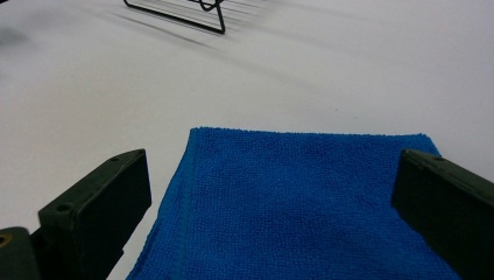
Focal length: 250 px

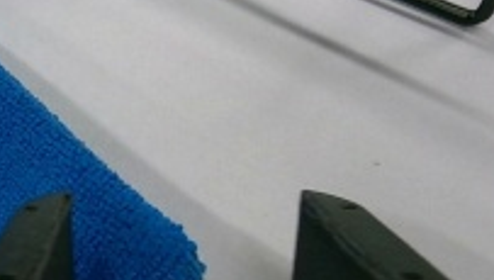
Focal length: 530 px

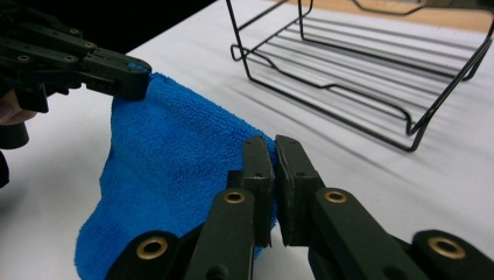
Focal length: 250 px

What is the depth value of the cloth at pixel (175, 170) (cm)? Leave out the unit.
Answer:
15.7
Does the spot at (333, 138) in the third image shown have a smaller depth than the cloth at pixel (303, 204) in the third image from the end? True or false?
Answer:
False.
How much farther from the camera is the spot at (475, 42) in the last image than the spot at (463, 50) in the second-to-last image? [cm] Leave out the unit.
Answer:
10.8
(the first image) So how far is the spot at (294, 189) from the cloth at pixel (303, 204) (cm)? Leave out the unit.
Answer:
1.1
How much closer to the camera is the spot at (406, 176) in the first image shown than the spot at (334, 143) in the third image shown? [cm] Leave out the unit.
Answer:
14.5
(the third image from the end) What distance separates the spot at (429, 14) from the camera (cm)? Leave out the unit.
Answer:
25.5
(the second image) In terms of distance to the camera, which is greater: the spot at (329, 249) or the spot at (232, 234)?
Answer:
spot at (232, 234)
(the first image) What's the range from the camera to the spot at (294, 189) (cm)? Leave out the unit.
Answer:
15.4
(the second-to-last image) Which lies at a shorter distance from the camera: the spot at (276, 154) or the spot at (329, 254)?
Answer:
spot at (329, 254)
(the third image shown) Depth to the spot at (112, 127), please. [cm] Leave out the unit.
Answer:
18.5
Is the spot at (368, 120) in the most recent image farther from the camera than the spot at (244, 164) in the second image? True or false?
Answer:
True.
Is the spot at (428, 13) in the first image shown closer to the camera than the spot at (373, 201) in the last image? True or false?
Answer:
False.
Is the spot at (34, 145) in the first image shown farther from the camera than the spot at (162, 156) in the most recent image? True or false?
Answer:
True.
